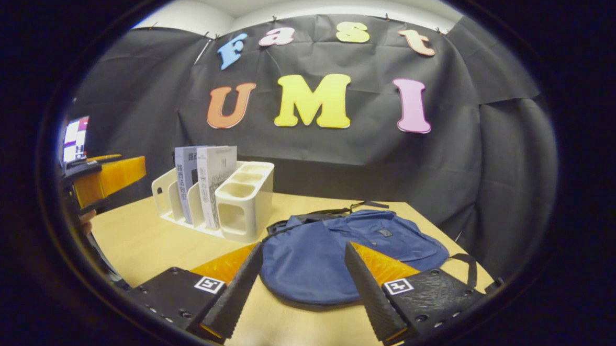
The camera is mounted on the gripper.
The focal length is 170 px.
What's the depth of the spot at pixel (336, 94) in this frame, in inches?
about 27.6in
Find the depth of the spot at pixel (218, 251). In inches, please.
about 13.1in
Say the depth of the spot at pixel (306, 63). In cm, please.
about 71.2cm
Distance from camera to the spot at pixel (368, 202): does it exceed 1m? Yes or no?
no
